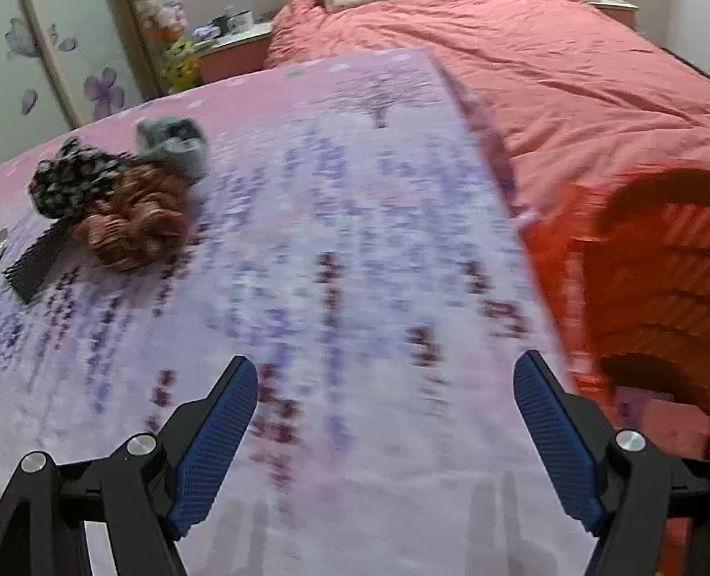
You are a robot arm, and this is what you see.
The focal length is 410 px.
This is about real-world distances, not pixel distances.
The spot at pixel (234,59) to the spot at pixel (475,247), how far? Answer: Between the spot at pixel (234,59) and the spot at pixel (475,247), the distance is 199.9 centimetres.
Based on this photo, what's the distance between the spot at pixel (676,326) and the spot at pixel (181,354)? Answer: The distance separating the spot at pixel (676,326) and the spot at pixel (181,354) is roughly 41.0 centimetres.
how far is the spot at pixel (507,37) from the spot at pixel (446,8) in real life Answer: The estimated distance from the spot at pixel (507,37) to the spot at pixel (446,8) is 50.3 centimetres.
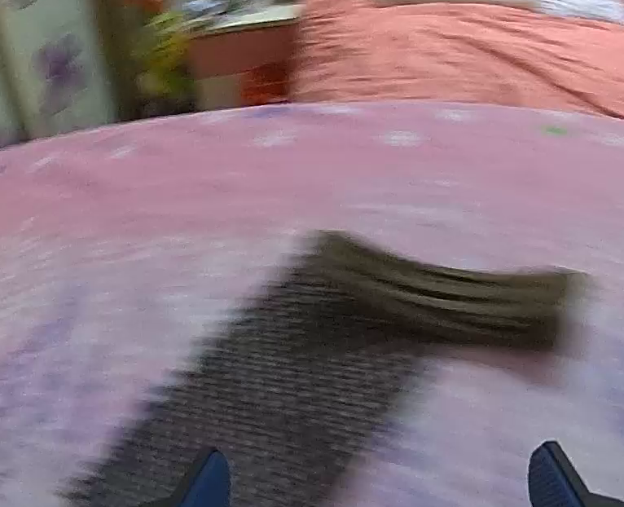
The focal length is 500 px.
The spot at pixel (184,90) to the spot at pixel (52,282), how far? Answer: Between the spot at pixel (184,90) and the spot at pixel (52,282), the distance is 195.6 centimetres.
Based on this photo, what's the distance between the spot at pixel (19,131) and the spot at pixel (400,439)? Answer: The distance separating the spot at pixel (19,131) and the spot at pixel (400,439) is roughly 164.1 centimetres.
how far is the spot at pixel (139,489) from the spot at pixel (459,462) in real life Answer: The estimated distance from the spot at pixel (139,489) to the spot at pixel (459,462) is 9.9 centimetres.
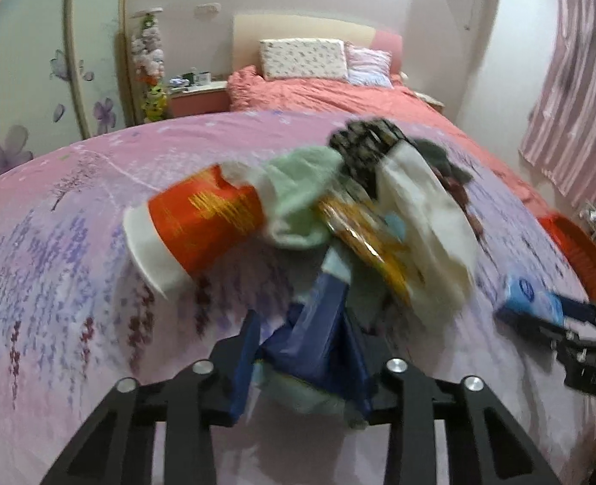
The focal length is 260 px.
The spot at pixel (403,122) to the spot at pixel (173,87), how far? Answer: Between the spot at pixel (403,122) and the spot at pixel (173,87), the distance is 181.2 centimetres.
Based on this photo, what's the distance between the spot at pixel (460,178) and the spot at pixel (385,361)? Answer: The distance separating the spot at pixel (460,178) and the spot at pixel (385,361) is roughly 22.6 centimetres.
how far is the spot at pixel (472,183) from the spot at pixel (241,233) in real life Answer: The estimated distance from the spot at pixel (472,183) to the spot at pixel (241,233) is 32.1 centimetres.
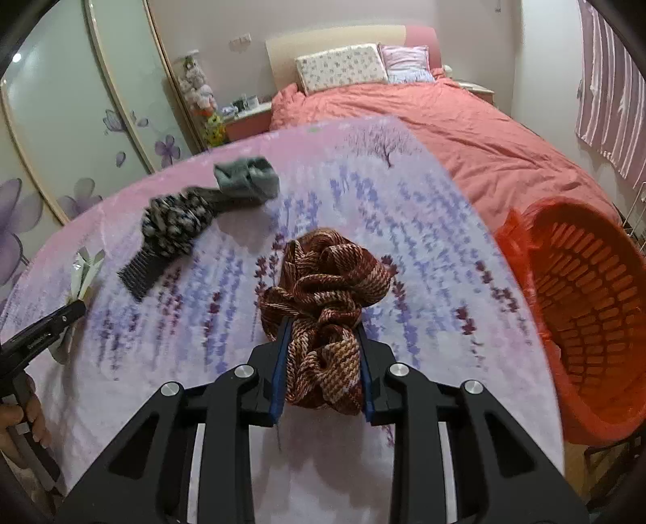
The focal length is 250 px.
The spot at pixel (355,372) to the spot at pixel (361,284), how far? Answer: Between the spot at pixel (355,372) and the spot at pixel (361,284), the distance is 4.4 centimetres.
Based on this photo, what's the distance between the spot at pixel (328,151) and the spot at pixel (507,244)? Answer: The distance separating the spot at pixel (328,151) and the spot at pixel (507,244) is roughly 23.1 centimetres.
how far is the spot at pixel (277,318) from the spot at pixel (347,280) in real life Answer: The estimated distance from the spot at pixel (277,318) to the spot at pixel (347,280) is 4.0 centimetres.
